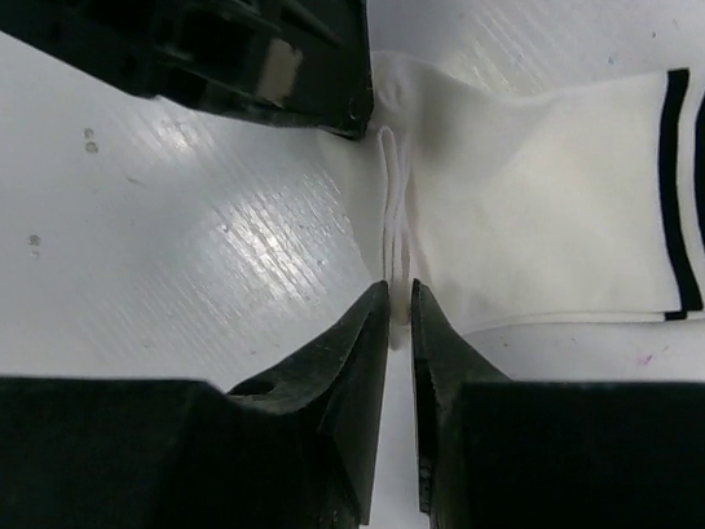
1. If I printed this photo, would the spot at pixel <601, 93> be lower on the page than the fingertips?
no
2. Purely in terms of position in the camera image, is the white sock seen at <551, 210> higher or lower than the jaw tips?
higher
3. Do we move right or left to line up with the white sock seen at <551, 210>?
right
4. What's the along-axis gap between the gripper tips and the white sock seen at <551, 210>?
33 mm
